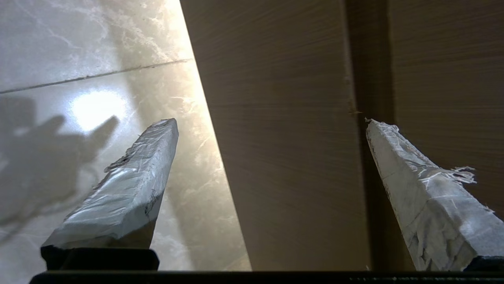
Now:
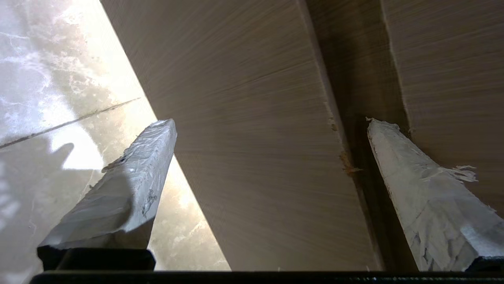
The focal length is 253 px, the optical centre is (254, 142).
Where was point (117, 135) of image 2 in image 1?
[153, 90]
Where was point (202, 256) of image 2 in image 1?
[207, 211]
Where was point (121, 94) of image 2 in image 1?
[162, 55]
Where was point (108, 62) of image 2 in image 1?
[155, 26]
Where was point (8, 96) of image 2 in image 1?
[73, 40]
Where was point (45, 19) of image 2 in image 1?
out of view
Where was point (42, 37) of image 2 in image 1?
out of view
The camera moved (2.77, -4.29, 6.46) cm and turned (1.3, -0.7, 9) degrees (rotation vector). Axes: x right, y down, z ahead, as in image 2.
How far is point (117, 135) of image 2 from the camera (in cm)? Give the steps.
In image 1: (153, 90)
Lens distortion: small
Without the rotation = (153, 90) rotated by (-1.3, 0.7, -9) degrees = (151, 112)
Shift in x = 151 - 117 = 34 px
Pixels from centre = 151 - 254 = -103 px
Depth = (focal length * move right - pixels from centre * move ahead) / shift = (253 * 2.77 - (-103) * 6.46) / 34 = (700.81 - (-665.38)) / 34 = 1366.19 / 34 = 40.2 cm
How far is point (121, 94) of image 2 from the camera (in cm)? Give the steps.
In image 1: (162, 55)
Lens distortion: small
Without the rotation = (162, 55) rotated by (-1.3, 0.7, -9) degrees = (154, 77)
Shift in x = 154 - 121 = 33 px
Pixels from centre = 154 - 254 = -100 px
Depth = (focal length * move right - pixels from centre * move ahead) / shift = (253 * 2.77 - (-100) * 6.46) / 33 = (700.81 - (-646)) / 33 = 1346.81 / 33 = 40.8 cm
